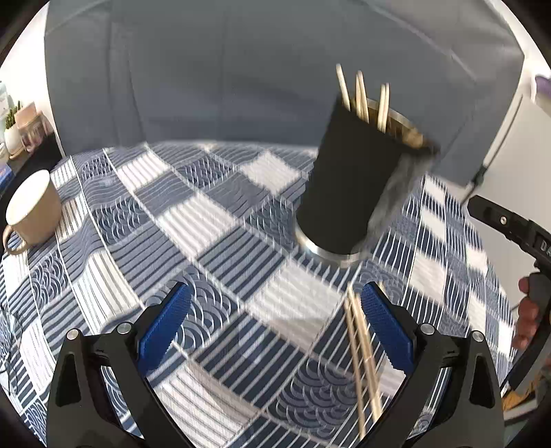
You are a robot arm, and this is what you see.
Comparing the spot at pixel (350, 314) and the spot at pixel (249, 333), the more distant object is the spot at pixel (350, 314).
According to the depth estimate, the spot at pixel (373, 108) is 18.8 centimeters from the camera.
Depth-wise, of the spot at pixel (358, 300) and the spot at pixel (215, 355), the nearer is the spot at pixel (215, 355).
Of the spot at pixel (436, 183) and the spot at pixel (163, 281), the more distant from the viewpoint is the spot at pixel (436, 183).
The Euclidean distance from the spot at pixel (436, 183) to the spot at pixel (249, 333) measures 58.2 centimeters.
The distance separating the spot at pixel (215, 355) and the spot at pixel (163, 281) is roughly 8.9 centimeters.
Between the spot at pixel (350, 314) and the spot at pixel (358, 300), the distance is 1.9 centimeters.
